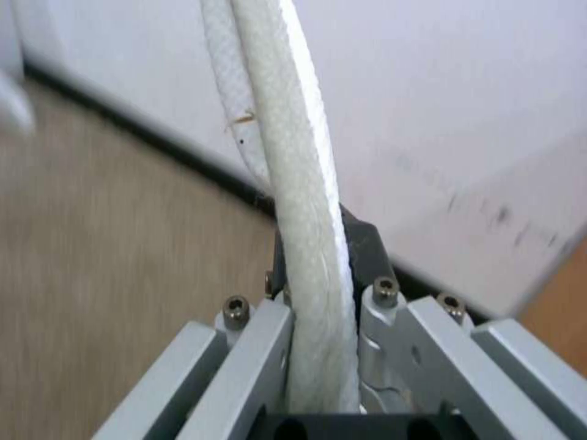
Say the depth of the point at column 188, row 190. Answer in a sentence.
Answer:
It's 24.1 in away.
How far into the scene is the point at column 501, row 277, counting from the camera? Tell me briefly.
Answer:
Around 16.4 in.
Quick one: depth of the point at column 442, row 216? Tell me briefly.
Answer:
About 16.2 in.
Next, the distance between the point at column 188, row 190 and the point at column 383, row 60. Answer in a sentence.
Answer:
The distance is about 16.7 in.
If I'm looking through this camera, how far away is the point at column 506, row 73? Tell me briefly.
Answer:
Somewhere near 12.8 in.
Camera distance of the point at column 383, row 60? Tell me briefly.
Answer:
14.2 in.
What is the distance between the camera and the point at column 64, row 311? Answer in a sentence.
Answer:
That's 15.6 in.
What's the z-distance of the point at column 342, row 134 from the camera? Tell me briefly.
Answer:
About 16.4 in from the camera.
